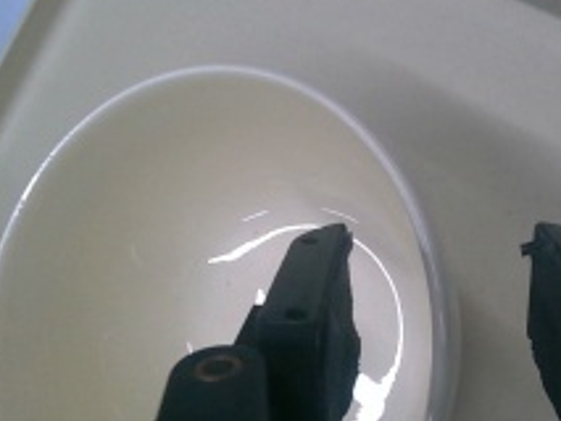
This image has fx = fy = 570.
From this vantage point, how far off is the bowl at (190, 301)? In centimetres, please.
19.1 centimetres or so.
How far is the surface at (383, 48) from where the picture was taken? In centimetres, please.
The camera is 18.3 centimetres from the surface at (383, 48).
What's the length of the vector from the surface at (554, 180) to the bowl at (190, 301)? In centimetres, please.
Roughly 11.8 centimetres in a straight line.
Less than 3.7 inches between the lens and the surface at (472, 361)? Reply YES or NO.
NO
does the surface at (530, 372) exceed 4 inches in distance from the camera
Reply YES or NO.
YES
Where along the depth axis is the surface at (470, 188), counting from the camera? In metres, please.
Estimated at 0.159 metres.
